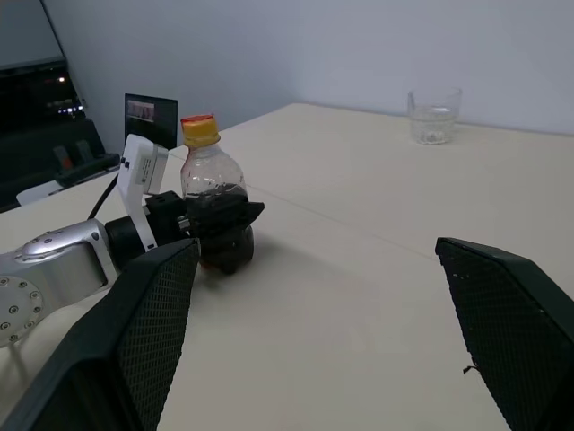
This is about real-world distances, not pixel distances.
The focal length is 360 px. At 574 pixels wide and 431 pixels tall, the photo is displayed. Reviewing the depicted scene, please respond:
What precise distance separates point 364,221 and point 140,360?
402mm

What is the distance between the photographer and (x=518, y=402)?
2.72 inches

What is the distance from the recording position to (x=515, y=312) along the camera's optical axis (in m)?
0.069

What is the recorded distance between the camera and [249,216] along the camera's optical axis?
35.9 cm

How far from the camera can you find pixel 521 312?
0.068m

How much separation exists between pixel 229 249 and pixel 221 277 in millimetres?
40

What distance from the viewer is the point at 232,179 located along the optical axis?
1.141 ft

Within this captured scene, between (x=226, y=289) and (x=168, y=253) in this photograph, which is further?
(x=226, y=289)

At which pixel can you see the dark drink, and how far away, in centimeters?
[214, 198], 33.6 centimeters

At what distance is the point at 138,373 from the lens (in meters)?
0.063

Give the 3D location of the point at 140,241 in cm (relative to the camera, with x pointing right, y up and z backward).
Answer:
(-12.3, -2.3, -29.9)

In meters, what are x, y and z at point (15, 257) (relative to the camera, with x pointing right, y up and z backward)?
(-0.206, -0.033, -0.267)

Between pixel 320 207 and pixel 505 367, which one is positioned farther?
pixel 320 207

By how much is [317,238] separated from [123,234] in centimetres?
21.7

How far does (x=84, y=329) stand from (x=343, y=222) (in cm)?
40.3

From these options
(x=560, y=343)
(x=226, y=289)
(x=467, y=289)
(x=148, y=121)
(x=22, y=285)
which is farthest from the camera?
(x=148, y=121)

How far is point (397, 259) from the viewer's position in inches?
14.69

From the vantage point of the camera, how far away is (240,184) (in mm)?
357
